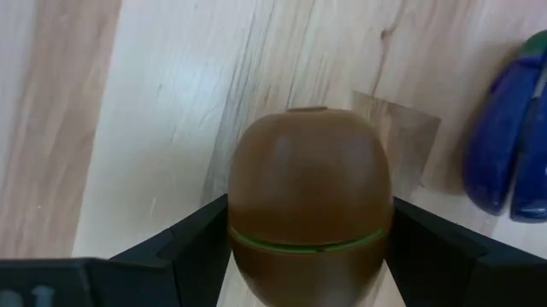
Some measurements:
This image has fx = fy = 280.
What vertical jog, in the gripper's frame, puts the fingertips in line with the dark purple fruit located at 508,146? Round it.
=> 3 cm up.
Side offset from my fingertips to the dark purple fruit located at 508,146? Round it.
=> 7 cm right.
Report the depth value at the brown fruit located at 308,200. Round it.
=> 7 cm.
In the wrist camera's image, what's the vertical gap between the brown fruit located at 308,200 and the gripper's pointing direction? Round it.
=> 2 cm up.
